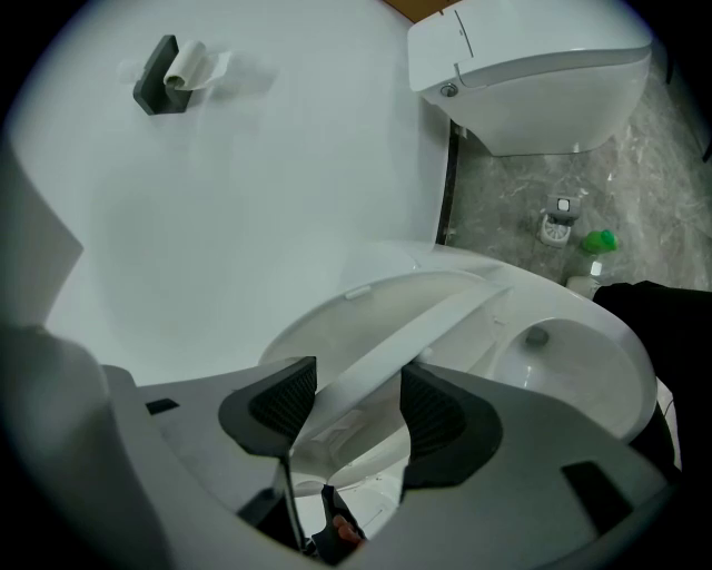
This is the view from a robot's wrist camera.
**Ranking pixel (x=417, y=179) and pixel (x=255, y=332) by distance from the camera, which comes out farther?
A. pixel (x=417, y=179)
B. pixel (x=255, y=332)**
A

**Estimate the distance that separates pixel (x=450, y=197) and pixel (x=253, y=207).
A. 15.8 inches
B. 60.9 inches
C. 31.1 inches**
C

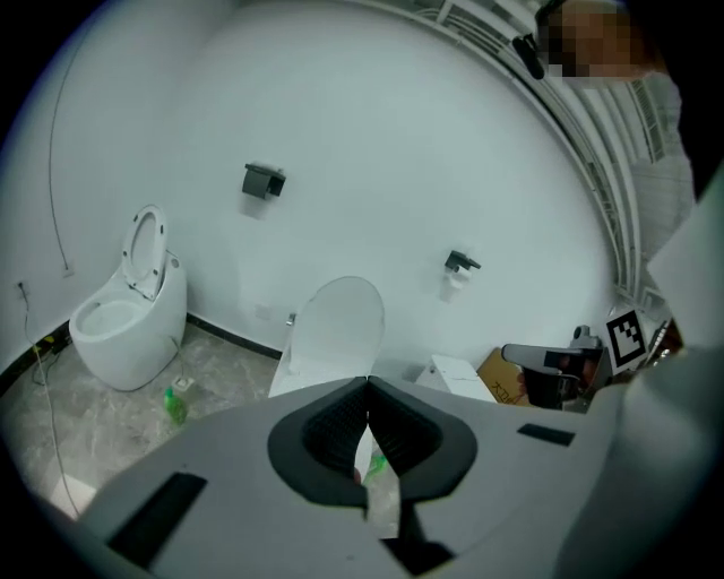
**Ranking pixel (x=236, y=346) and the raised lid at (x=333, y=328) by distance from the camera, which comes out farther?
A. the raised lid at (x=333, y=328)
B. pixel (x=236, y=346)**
B

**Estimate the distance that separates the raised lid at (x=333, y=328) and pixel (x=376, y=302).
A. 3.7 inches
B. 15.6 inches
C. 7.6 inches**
C

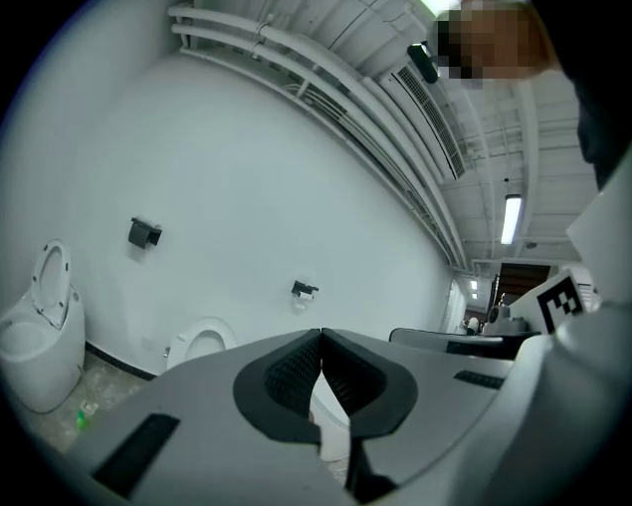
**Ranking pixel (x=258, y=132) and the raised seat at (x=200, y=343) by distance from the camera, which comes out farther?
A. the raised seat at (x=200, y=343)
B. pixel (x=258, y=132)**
B

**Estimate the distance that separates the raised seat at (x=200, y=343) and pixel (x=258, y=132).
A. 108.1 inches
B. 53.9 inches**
B

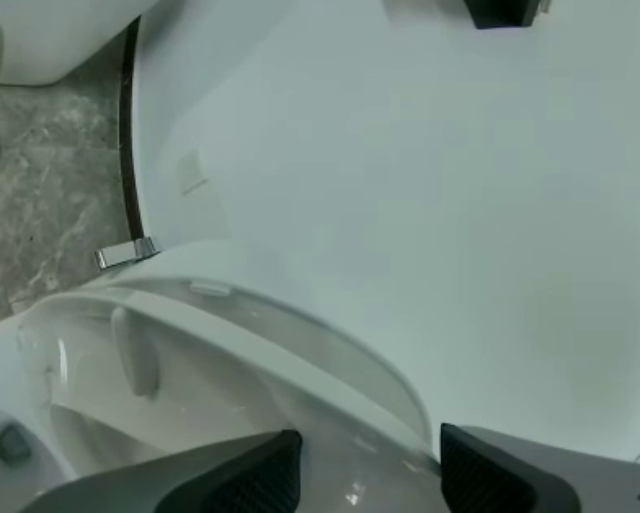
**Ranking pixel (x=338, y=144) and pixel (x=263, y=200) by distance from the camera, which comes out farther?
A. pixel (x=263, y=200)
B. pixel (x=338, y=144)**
A

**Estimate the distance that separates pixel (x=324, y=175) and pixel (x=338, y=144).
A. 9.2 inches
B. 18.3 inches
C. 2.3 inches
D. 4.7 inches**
C

